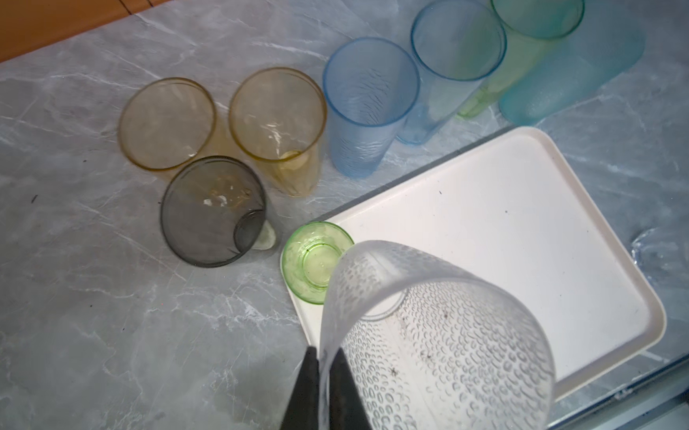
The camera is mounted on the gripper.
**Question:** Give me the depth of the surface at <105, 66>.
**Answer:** The camera sees the surface at <105, 66> at a depth of 37.5 centimetres.

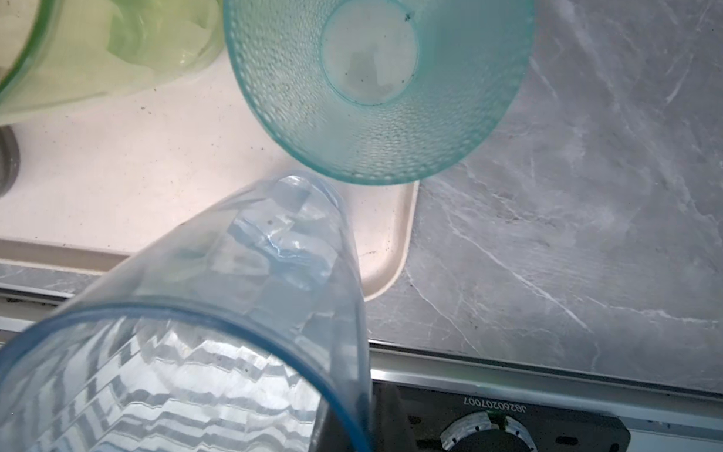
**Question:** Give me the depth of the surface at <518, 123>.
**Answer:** The camera sees the surface at <518, 123> at a depth of 21.9 centimetres.

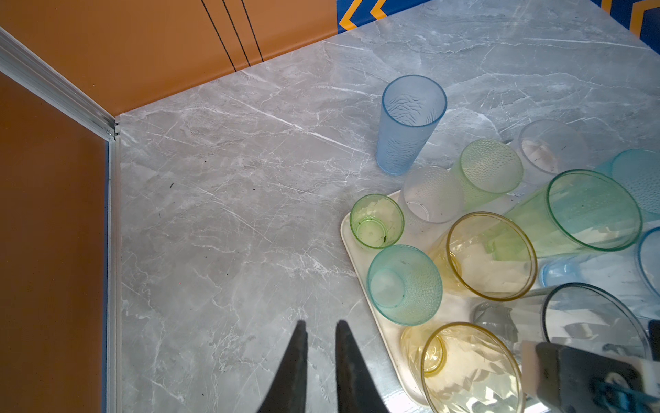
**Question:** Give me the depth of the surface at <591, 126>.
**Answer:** The camera sees the surface at <591, 126> at a depth of 42.1 centimetres.

